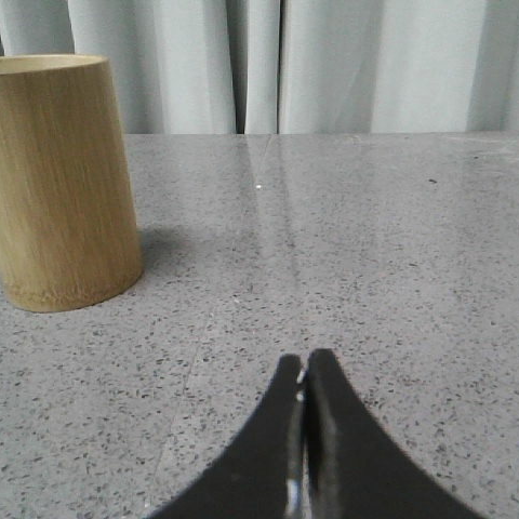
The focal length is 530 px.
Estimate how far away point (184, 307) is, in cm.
30.0
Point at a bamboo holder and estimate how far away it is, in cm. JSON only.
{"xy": [49, 178], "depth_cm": 26.7}
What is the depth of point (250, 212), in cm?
43.3
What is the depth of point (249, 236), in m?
0.389
